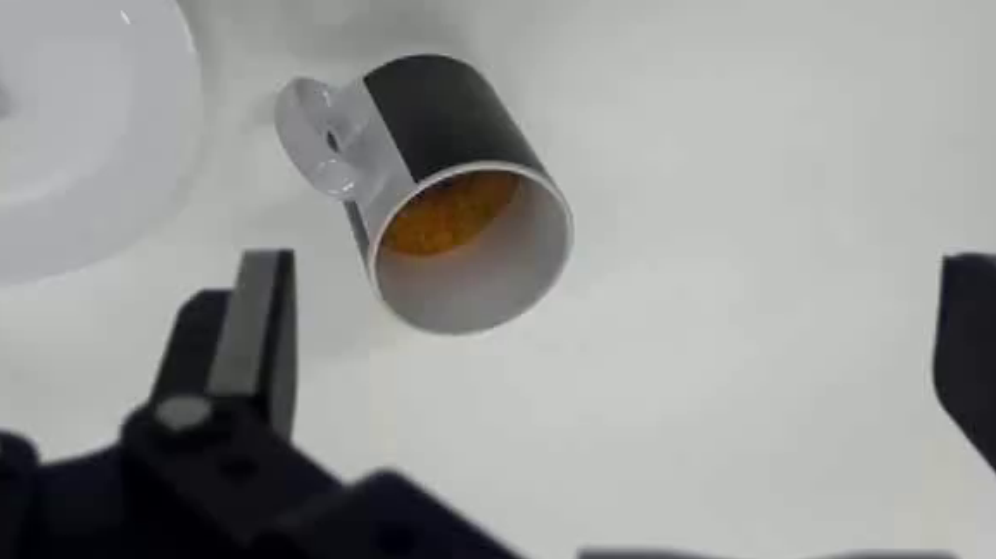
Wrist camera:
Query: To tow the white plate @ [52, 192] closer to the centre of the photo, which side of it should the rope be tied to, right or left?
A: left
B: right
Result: B
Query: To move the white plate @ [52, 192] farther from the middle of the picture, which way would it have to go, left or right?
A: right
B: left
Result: B
